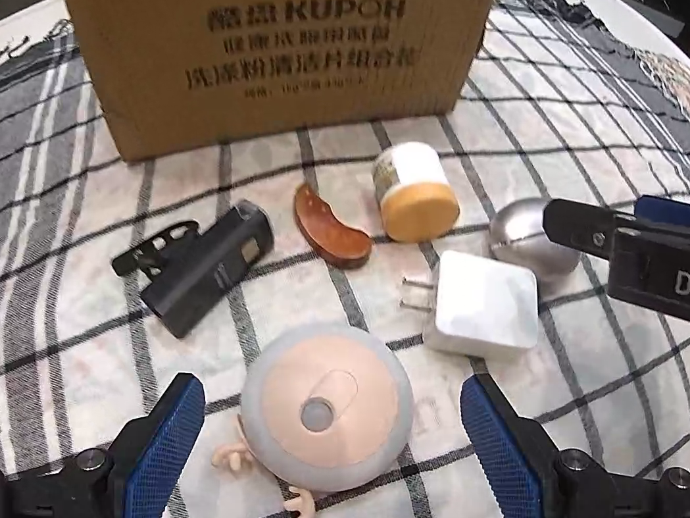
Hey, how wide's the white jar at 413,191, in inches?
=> 1.5 inches.
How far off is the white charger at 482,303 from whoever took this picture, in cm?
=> 17.9 centimetres.
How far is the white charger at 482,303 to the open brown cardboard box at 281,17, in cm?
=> 16.9 centimetres.
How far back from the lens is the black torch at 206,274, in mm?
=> 174 millimetres.
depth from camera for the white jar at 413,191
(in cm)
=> 18.8 centimetres.
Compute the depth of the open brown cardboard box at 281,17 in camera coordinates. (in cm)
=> 16.9 centimetres.
